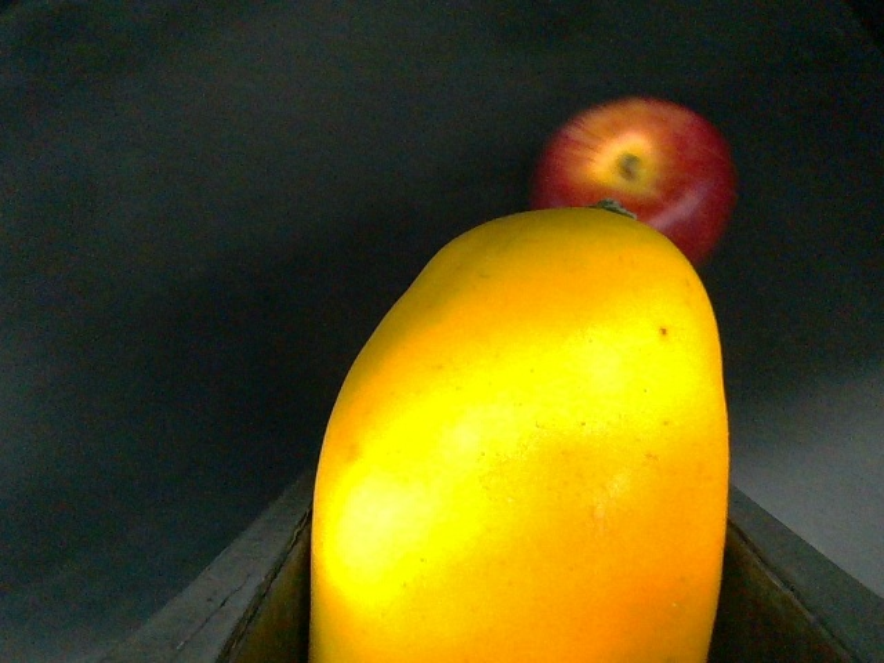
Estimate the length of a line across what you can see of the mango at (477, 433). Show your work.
True size: about 5.5 cm
Edges: (326, 433), (728, 433)
Size in pixels = 728 - 326 = 402 px
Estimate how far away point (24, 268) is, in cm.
34.9
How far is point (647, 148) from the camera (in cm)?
21.3
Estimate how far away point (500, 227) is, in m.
0.081
